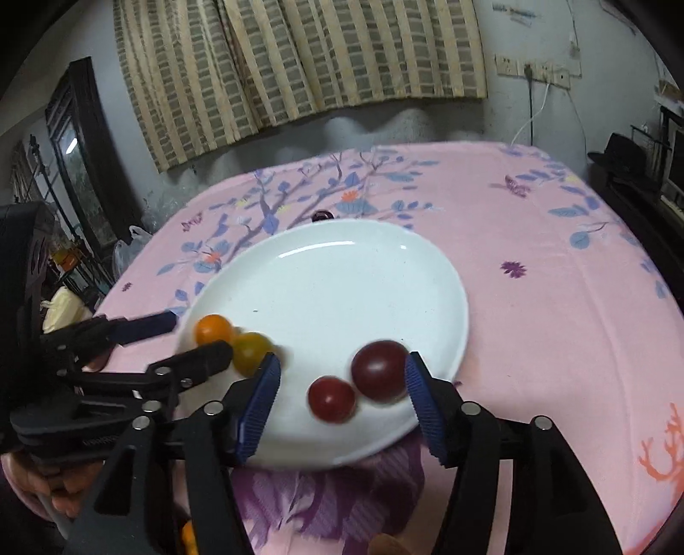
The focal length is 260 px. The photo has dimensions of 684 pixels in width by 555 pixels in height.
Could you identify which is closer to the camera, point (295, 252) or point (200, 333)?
point (200, 333)

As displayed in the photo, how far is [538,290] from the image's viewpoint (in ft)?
0.635

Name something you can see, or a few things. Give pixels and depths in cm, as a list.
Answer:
- pink floral tablecloth (535, 299): 18.9 cm
- small red cherry tomato (331, 399): 14.8 cm

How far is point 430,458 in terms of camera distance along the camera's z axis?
134mm

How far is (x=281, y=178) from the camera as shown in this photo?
509 millimetres

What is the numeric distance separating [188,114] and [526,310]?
1.259m

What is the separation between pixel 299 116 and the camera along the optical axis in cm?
72.0

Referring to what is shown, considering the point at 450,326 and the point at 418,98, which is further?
the point at 418,98

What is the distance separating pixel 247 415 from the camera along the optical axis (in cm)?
7.4

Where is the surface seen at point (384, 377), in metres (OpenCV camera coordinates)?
(0.024, 0.050, 0.146)

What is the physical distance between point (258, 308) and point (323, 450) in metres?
0.162

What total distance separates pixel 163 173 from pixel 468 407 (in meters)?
1.528

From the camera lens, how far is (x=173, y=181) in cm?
107.4

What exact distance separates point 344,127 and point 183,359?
97.0 cm

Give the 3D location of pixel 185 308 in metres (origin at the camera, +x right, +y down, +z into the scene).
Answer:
(-0.206, 0.023, 0.300)

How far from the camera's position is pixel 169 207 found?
3.136ft

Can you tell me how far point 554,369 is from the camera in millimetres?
142

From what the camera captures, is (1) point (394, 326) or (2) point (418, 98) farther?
(2) point (418, 98)
